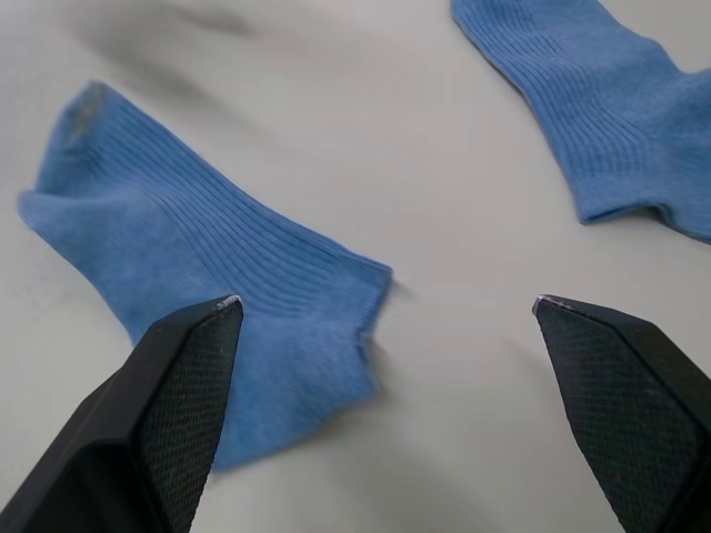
**Compute the depth of the spot at pixel 73,294 in camera coordinates.**
About 17.5 centimeters

**Of the two, the spot at pixel 392,435 and the spot at pixel 30,90, which one is farther back?**
The spot at pixel 30,90

**Okay, the spot at pixel 671,351 versus the spot at pixel 479,63: which one's closer to the camera?**
The spot at pixel 671,351

**Judging from the image, how far is the spot at pixel 671,351 from the spot at pixel 73,294?**
About 19.7 centimeters

**31 centimeters: is the spot at pixel 158,92 farther than that from the camera? Write 1 for yes and 0 for no.**
0

**If I'm looking through this camera, how far away is the spot at pixel 550,130?**
About 20.2 centimeters

**I want to know how far the spot at pixel 30,90 is from the spot at pixel 550,130.**
About 29.0 centimeters

